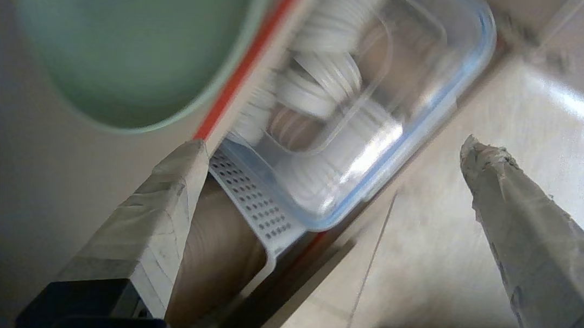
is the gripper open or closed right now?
Open
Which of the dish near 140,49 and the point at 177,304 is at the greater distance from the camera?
Of the dish near 140,49 and the point at 177,304, the more remote from the camera is the point at 177,304.
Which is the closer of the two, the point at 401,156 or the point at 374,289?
Comparing the point at 401,156 and the point at 374,289, the smaller distance from the camera belongs to the point at 401,156.
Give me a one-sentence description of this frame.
A blurry, tilted wrist-camera view shows two tape-wrapped gripper fingers over a drawer holding a clear plastic container and a white perforated basket, with a pale green bowl at the upper left.
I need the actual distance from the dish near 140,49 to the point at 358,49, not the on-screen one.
The Euclidean distance from the dish near 140,49 to the point at 358,49 measures 25.7 cm.
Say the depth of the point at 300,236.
In this image, the depth of the point at 300,236 is roughly 59.4 cm.
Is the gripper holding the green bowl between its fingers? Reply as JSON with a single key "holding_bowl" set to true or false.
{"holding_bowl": false}
